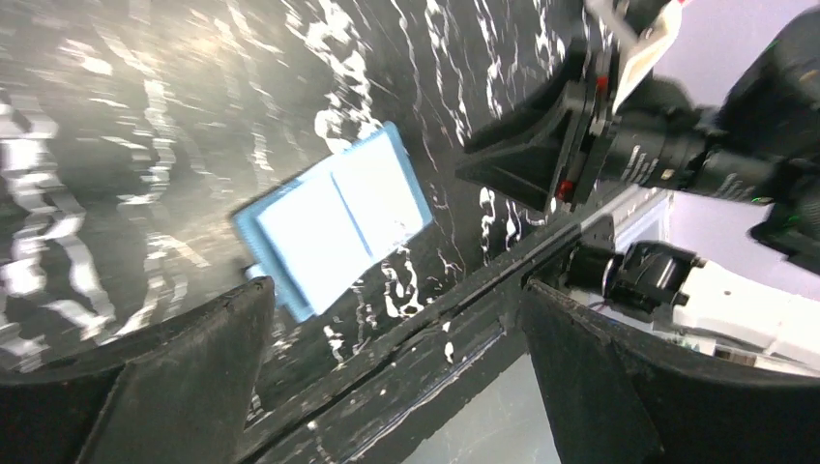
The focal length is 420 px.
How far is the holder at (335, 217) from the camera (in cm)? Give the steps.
True size ~ 15.8 cm
Edge pixels: (264, 271), (416, 181)
Size in the image = sqrt((416 - 264)**2 + (271 - 181)**2) = 177 px
Depth = focal length * true size / size in the image = 420 * 15.8 / 177 = 37.5 cm
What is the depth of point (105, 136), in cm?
25.6
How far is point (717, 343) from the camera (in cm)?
43.0
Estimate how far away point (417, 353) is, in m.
0.448
